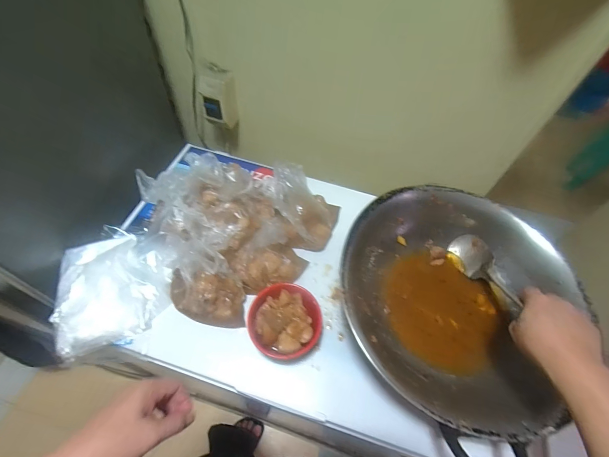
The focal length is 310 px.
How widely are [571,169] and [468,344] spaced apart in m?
2.071

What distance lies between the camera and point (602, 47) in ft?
1.664

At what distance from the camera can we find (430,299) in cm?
61.9

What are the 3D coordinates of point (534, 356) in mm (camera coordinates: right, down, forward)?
(286, 160, 387)

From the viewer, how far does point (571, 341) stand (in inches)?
14.81

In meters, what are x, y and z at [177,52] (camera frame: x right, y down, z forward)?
(-0.306, -0.423, 0.747)

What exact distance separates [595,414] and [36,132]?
0.949 metres

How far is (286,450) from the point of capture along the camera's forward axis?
3.708 ft

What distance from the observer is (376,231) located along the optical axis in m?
0.619

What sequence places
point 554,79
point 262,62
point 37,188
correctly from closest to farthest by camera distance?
point 554,79
point 37,188
point 262,62

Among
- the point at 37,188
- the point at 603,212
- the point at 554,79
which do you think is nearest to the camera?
the point at 554,79

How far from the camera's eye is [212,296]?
56.6cm

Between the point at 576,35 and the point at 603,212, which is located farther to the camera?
the point at 603,212

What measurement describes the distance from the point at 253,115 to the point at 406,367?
77.3cm

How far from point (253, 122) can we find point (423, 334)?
733 millimetres

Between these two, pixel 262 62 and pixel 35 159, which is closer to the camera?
pixel 35 159

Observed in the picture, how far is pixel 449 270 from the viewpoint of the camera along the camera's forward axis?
0.648 m

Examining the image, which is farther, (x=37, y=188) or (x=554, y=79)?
(x=37, y=188)

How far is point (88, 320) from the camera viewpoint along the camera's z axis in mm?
566

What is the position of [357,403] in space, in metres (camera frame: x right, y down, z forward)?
(0.096, 0.317, 0.562)

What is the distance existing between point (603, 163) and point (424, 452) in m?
2.162

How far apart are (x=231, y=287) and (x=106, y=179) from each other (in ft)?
1.539

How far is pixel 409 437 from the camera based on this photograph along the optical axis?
1.689ft
